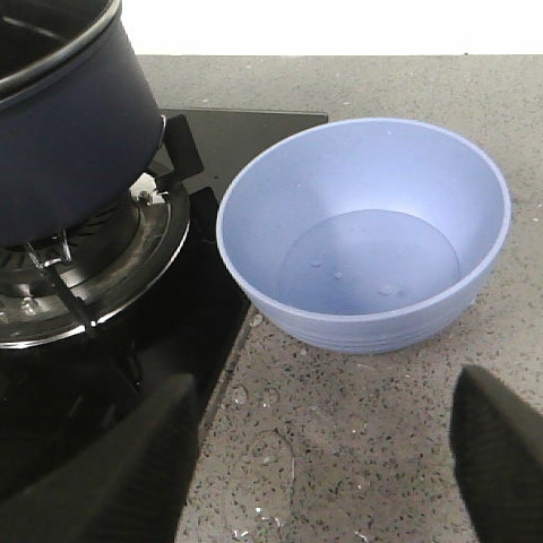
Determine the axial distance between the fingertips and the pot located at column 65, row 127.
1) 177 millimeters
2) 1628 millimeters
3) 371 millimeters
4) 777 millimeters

1) 177 millimeters

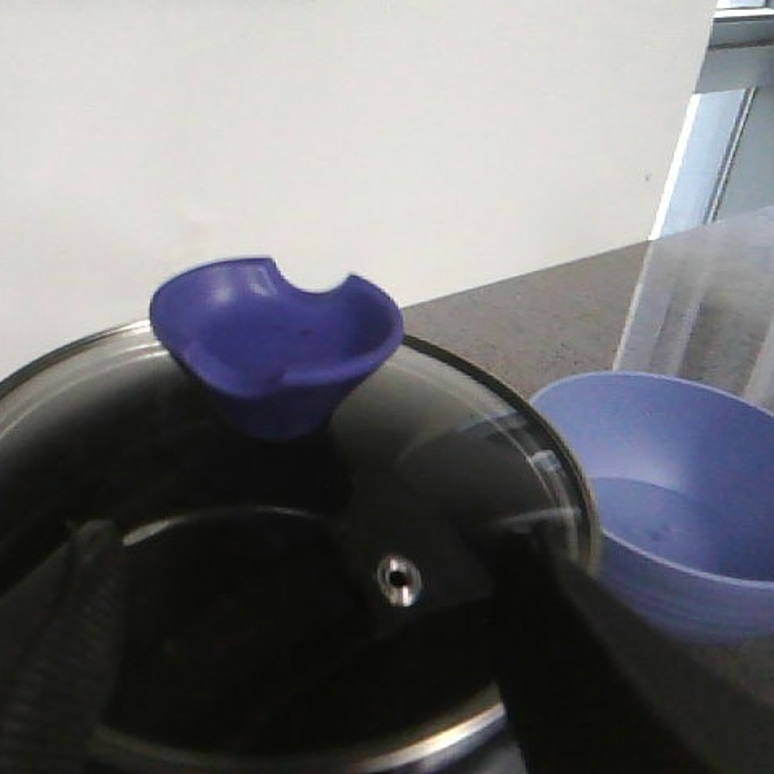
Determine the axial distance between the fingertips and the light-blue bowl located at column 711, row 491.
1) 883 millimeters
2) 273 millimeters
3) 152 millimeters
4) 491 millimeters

2) 273 millimeters

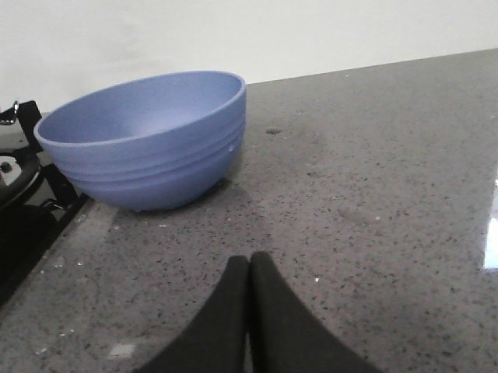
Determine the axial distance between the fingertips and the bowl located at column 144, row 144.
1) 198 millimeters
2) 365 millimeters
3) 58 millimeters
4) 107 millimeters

4) 107 millimeters

